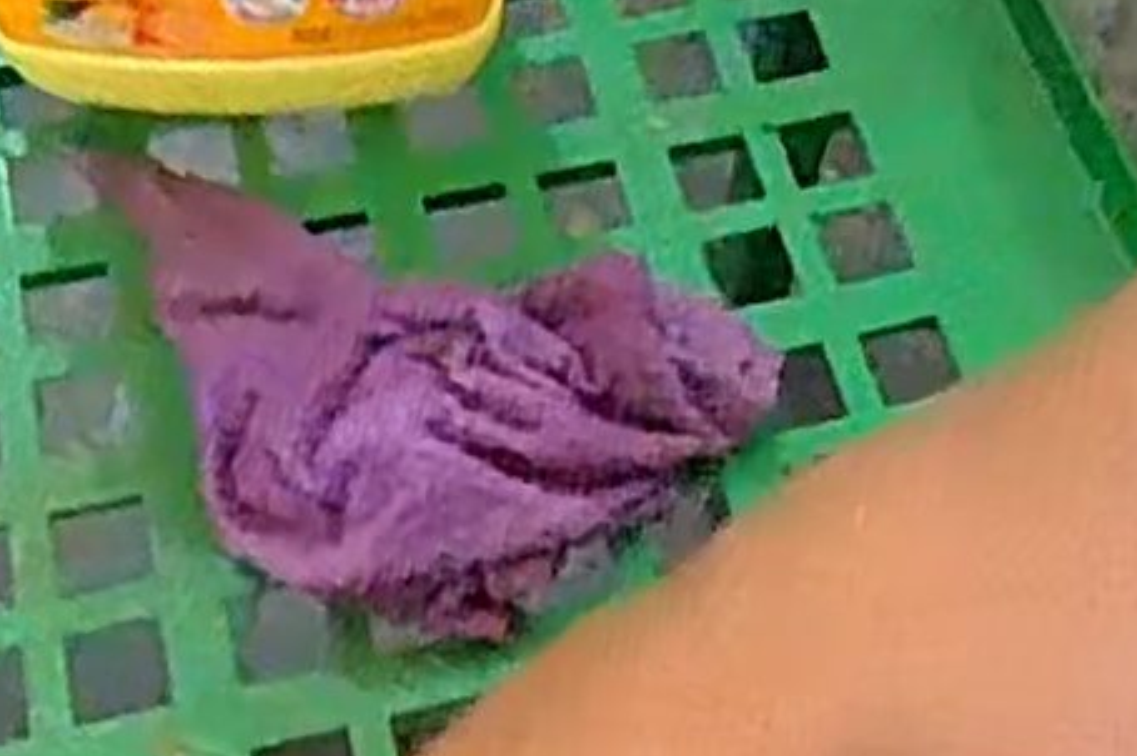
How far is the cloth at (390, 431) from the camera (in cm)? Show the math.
Edge pixels: (127, 228), (780, 359)
Physical size: about 17.9 cm
Size in the image = sqrt((780 - 127)^2 + (359 - 228)^2) = 666 px
Focal length: about 1770 px
Distance from the camera = focal length * physical size / size in the image = 1770 * 17.9 / 666 = 47.6 cm
